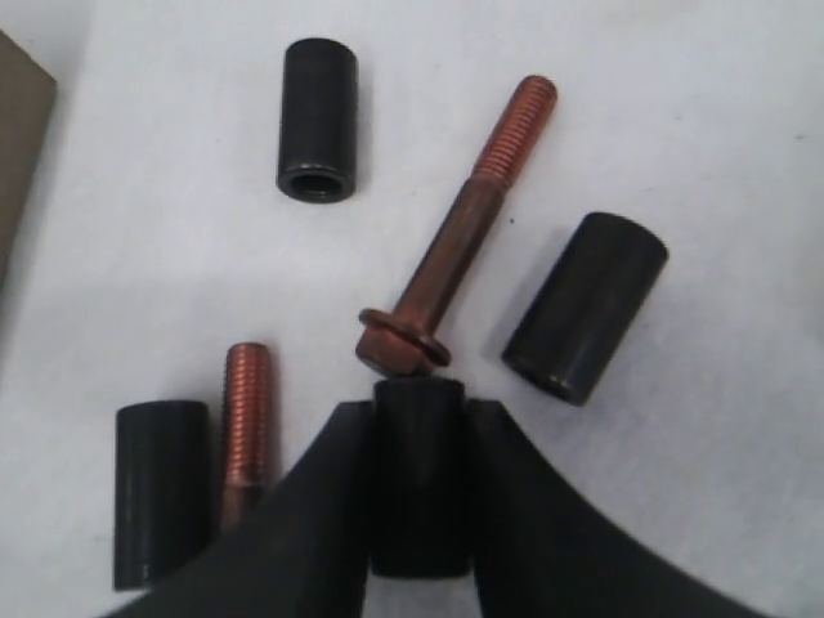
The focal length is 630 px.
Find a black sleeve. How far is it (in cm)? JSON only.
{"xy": [419, 496], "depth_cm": 10.5}
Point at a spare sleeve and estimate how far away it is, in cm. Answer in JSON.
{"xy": [585, 305], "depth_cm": 11.3}
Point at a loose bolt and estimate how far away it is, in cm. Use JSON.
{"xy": [452, 246], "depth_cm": 12.4}
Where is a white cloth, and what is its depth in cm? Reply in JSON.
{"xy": [721, 155], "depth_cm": 13.0}
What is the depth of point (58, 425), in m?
0.141
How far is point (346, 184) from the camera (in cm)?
13.6
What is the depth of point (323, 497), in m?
0.083
